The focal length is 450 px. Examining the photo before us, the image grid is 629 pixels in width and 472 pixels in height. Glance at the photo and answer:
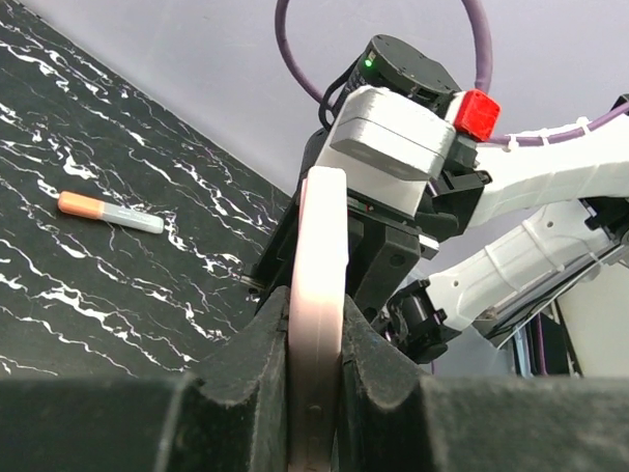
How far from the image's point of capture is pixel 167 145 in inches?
27.19

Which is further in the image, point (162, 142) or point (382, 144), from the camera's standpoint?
point (162, 142)

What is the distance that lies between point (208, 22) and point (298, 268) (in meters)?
0.707

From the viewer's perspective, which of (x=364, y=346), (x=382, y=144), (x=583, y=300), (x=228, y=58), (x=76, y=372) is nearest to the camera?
(x=364, y=346)

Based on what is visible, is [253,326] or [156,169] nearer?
[253,326]

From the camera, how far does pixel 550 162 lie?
13.80 inches

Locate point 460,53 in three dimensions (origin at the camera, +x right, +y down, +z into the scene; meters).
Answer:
(0.217, -0.270, 0.663)

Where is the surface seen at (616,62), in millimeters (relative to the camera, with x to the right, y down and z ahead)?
(425, -244, 623)

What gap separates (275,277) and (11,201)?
377 millimetres

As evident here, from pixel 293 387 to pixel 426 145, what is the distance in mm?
117

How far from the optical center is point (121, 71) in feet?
2.452

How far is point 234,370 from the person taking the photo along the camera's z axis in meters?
0.079

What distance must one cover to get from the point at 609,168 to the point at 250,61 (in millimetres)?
550

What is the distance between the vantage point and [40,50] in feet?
2.199

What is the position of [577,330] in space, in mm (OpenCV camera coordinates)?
(1661, 595, 2772)

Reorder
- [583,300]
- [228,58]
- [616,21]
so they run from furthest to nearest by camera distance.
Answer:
[583,300] > [228,58] > [616,21]

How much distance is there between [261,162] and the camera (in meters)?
0.797

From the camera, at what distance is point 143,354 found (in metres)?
0.450

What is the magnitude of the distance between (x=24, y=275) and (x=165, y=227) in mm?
176

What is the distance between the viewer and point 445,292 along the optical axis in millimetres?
529

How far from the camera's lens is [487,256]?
508 mm

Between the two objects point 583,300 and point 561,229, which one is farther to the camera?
point 583,300

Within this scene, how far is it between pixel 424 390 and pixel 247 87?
770mm
